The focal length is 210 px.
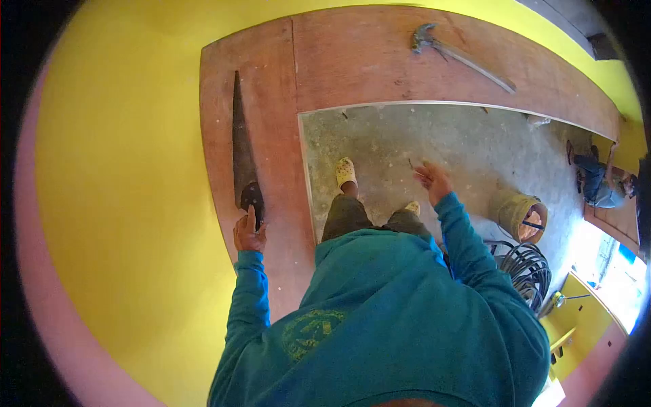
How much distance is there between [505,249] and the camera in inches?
45.01

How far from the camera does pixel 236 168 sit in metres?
0.53

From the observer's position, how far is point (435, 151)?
3.725 feet

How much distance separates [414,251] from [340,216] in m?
0.31

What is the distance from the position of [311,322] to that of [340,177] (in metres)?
1.04

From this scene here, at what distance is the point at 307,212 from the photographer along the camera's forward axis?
55.8 cm

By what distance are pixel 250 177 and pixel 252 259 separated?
0.21m

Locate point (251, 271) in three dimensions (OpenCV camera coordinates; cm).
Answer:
(-19.7, 16.5, 46.7)

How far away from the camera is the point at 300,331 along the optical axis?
0.696 feet

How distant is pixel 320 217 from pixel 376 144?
0.58 meters

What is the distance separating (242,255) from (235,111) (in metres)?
0.39

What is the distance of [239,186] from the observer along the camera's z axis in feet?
1.76

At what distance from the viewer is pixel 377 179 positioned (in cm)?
123.8

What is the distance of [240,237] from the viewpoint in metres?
0.50

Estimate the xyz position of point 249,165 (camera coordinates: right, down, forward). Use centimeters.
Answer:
(-22.2, -10.3, 52.6)

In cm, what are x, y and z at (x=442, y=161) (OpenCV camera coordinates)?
(68.2, -26.0, 114.3)

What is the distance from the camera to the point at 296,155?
0.52m
